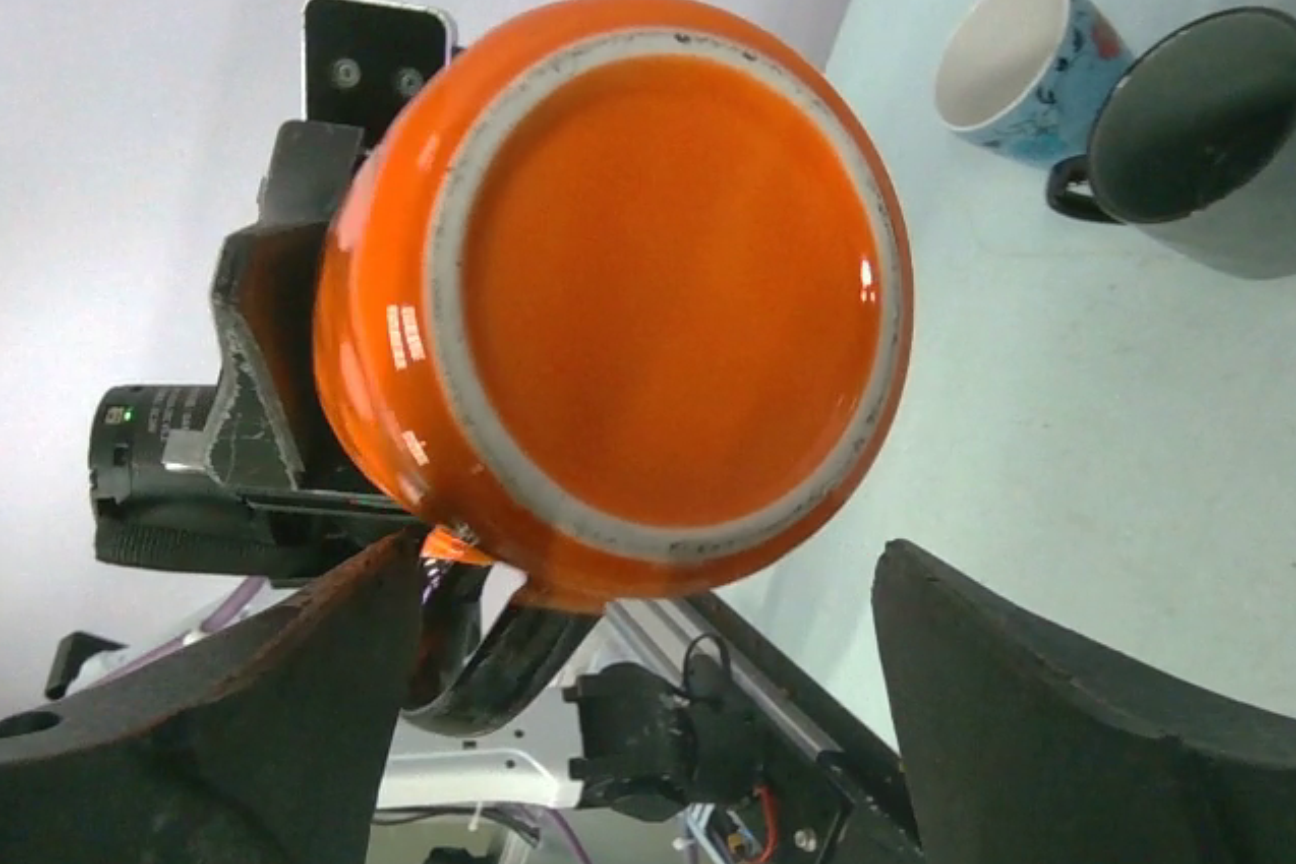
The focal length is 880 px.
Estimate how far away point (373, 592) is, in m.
0.12
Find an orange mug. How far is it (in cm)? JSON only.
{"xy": [613, 322], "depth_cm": 10.8}
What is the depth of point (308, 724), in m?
0.10
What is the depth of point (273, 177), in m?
0.21
